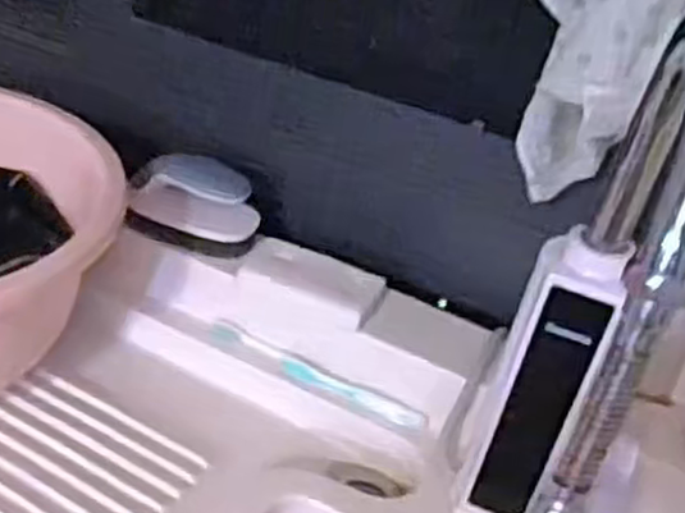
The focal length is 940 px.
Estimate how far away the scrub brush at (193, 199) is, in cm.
75.7
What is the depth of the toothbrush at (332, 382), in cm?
71.3
